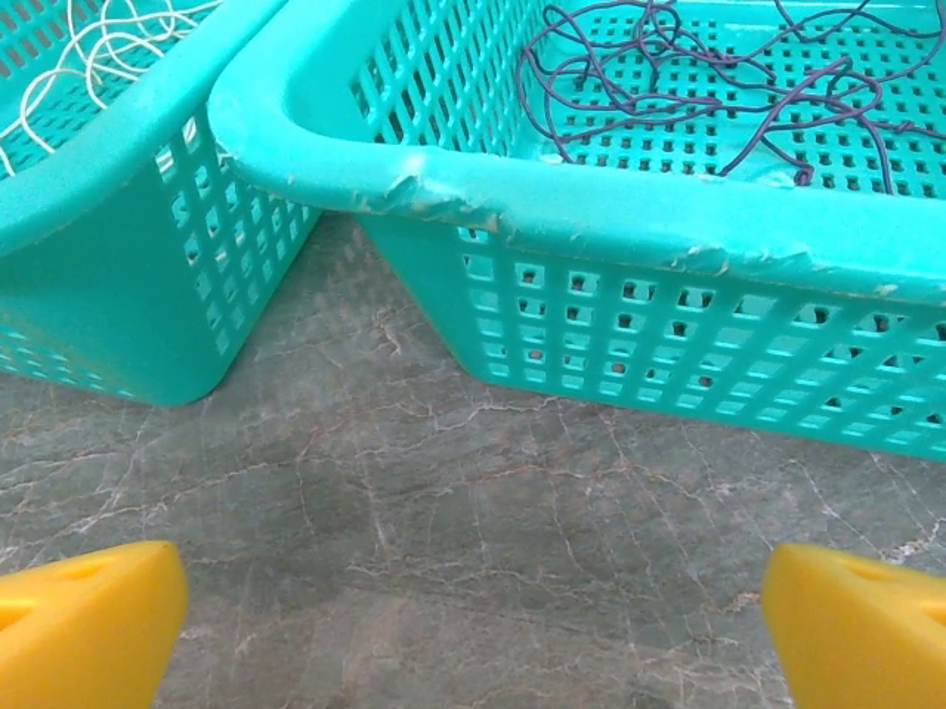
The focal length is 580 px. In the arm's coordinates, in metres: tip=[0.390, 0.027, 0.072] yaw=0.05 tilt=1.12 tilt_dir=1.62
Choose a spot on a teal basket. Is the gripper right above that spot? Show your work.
Teal basket: at (145, 259)
Spot straight below the gripper: (479, 652)
Error right in the picture ≈ -0.071 m
Error up in the picture ≈ 0.065 m
Picture right, in the arm's axes = (cos(yaw), sin(yaw)) = (cos(0.05), sin(0.05)) = (0.999, 0.050)
Picture up, in the arm's axes = (-sin(yaw), cos(yaw)) = (-0.050, 0.999)
Move = error right · picture right + error up · picture up = -0.071 · (0.999, 0.050) + 0.065 · (-0.050, 0.999) = (-0.074, 0.061) m
New position = tip + move = (0.390, 0.027) + (-0.074, 0.061) = (0.316, 0.088) m
Length of the move = √((-0.074)² + 0.061²) = 0.096 m
Lined up (within 0.02 m)? 0.096 ≥ 0.02, so no
